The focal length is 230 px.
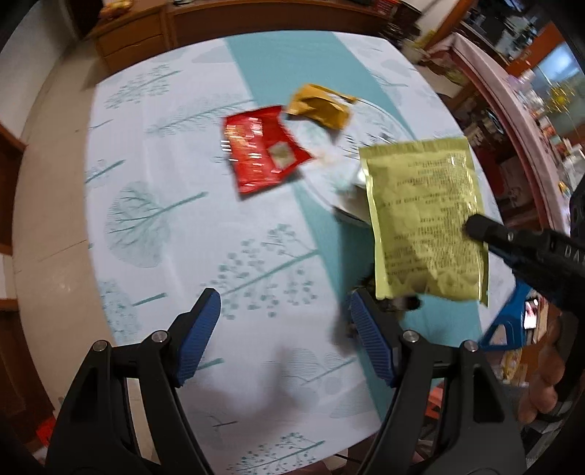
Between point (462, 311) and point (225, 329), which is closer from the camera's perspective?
point (225, 329)

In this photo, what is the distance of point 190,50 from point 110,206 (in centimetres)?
30.7

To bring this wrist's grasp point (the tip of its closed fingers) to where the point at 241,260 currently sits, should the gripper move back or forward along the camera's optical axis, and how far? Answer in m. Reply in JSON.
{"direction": "forward", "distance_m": 0.094}

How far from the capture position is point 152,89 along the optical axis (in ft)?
0.827

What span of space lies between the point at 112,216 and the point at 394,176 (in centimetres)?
30.9

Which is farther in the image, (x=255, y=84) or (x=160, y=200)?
(x=255, y=84)

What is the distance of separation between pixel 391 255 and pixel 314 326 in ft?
0.371

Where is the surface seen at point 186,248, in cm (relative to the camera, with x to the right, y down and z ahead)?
(-10.5, 1.8, 21.8)

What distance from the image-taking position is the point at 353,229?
0.251 metres

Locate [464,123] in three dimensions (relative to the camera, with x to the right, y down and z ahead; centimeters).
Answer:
(120.2, -73.1, 103.6)

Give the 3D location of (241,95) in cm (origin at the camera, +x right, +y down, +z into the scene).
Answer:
(-6.3, -18.9, 26.8)

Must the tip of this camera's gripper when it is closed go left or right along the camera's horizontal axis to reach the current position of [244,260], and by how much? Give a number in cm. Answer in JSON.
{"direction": "left", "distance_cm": 4.3}

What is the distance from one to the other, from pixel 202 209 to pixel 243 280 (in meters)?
0.087

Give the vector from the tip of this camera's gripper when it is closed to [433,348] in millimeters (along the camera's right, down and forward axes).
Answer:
(58, 11, -64)

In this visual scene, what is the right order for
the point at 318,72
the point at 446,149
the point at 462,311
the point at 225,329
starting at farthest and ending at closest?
the point at 318,72, the point at 462,311, the point at 225,329, the point at 446,149

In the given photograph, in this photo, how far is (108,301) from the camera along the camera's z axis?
18.9 centimetres

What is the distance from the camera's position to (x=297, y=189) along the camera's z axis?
25.0cm

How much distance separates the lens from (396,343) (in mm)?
73

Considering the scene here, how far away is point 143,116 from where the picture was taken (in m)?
0.241

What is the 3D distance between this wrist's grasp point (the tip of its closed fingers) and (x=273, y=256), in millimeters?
102

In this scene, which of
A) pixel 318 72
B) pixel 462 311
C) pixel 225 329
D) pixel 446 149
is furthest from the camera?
pixel 318 72

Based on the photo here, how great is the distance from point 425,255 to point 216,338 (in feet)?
0.679

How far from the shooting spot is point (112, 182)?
217mm

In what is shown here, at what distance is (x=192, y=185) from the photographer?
9.16 inches

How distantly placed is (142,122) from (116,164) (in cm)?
7.0

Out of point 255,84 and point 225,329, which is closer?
point 225,329

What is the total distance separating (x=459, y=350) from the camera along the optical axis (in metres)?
0.064
